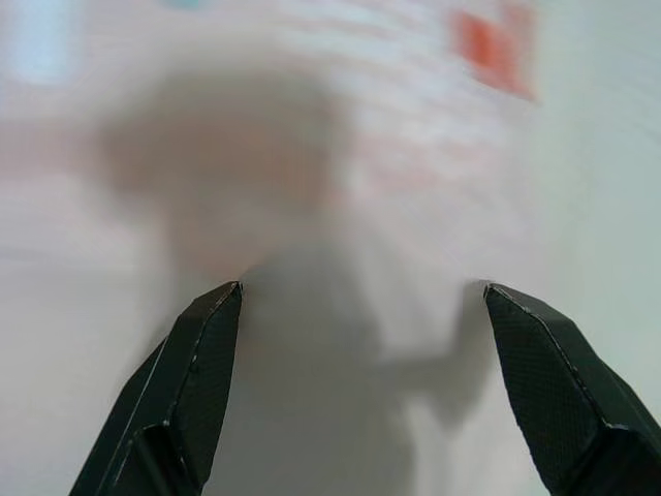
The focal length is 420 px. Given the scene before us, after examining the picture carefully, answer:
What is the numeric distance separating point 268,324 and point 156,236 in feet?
0.115

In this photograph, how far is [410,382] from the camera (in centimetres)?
11.8

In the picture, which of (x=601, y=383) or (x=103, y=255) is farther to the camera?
(x=103, y=255)

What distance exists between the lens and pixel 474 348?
119 mm

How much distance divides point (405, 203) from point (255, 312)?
0.050 metres

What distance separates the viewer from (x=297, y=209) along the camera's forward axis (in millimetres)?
109

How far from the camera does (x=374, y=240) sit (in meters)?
0.115

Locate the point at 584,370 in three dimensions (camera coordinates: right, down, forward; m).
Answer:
(0.046, 0.023, 0.075)

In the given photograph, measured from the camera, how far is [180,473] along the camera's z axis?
7.1cm

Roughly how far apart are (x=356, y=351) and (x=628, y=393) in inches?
2.44

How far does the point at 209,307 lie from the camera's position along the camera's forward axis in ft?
0.283

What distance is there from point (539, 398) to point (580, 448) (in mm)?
13

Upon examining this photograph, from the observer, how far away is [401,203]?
0.116 meters

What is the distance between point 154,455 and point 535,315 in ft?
0.257

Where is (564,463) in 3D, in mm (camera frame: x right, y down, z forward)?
(42, 40, 75)

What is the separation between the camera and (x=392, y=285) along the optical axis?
0.116 metres

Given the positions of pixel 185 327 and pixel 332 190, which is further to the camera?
pixel 332 190

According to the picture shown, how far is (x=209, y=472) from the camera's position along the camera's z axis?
0.259 ft

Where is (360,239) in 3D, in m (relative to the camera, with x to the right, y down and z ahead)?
(0.008, -0.001, 0.114)

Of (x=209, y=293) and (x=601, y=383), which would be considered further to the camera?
(x=209, y=293)
